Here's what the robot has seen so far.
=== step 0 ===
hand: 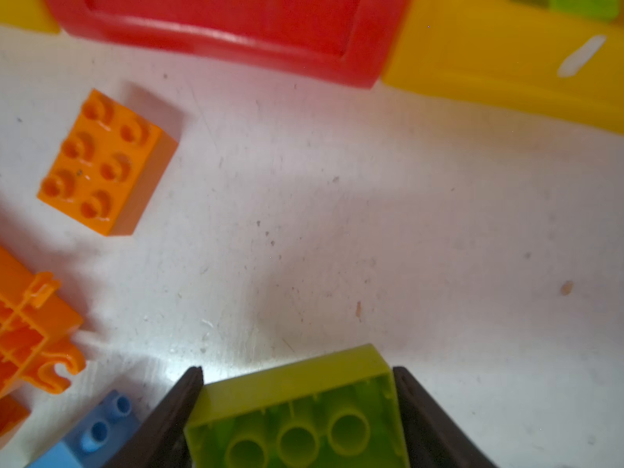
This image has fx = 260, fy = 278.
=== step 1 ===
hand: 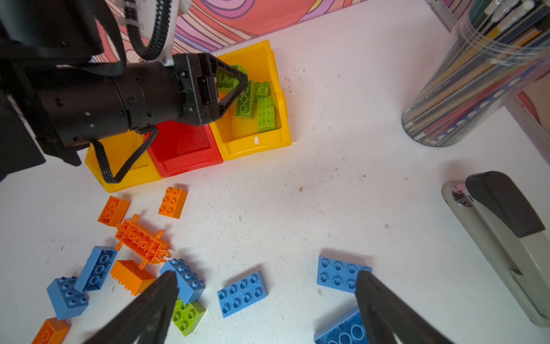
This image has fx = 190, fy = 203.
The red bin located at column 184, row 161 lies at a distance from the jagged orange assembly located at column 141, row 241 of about 14.4 centimeters.
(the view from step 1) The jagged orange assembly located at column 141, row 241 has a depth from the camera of 32.5 centimeters.
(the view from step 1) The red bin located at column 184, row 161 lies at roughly 33.8 centimeters from the camera.
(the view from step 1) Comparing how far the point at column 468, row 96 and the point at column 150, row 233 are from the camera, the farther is the point at column 150, row 233.
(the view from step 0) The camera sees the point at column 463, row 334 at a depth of 14.1 centimeters.
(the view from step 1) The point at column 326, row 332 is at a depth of 22.1 centimeters.
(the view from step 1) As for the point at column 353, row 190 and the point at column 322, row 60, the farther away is the point at column 322, row 60.
